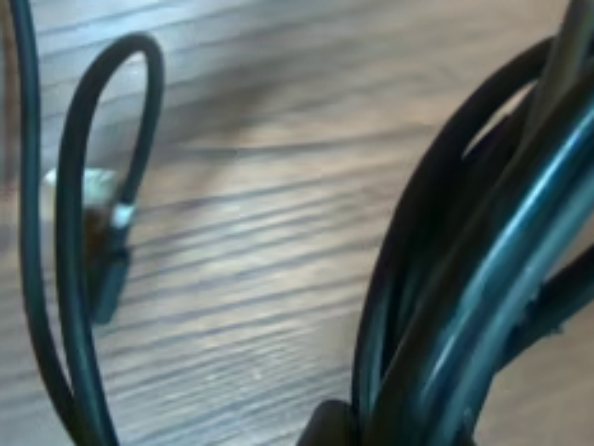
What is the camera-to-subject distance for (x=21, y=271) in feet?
0.698

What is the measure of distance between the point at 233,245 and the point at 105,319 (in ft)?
0.122

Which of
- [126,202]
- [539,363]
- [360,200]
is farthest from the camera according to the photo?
[539,363]

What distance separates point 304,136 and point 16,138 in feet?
0.241

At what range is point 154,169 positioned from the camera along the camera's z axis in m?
0.221

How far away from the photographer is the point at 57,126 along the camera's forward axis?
211 millimetres

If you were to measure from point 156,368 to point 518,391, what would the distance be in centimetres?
11.7

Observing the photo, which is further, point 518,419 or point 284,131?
point 518,419

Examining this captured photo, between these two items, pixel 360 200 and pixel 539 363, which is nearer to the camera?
pixel 360 200

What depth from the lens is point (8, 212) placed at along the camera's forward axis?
21.1 cm

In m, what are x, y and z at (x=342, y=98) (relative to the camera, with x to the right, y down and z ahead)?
(0.013, -0.036, 0.235)

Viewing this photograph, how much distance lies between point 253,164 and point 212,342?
0.049 metres

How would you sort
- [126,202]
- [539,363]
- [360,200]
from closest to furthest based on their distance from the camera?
[126,202]
[360,200]
[539,363]

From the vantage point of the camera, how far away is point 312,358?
0.242 metres

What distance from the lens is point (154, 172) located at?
8.69 inches

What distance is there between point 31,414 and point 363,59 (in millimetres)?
127

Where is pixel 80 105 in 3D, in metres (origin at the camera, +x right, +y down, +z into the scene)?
(-0.053, -0.029, 0.211)

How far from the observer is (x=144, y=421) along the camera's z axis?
0.751 ft

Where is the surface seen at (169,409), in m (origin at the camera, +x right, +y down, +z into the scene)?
(-0.033, 0.049, 0.231)

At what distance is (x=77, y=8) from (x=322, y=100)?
0.224 ft

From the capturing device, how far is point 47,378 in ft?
0.715

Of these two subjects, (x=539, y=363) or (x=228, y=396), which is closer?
(x=228, y=396)

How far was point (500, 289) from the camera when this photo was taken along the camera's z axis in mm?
79
